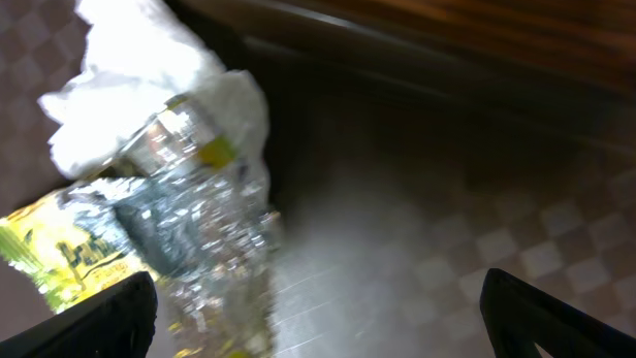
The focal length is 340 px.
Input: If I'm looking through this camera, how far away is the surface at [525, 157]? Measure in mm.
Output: Somewhere near 125 mm.
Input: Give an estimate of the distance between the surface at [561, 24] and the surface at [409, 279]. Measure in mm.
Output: About 108 mm apart.
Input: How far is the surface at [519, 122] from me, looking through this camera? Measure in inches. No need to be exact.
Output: Close to 5 in.
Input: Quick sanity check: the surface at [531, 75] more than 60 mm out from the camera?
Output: yes
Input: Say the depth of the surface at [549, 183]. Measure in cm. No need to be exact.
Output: Around 13 cm.
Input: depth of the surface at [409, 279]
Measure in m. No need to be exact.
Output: Roughly 0.14 m from the viewpoint.
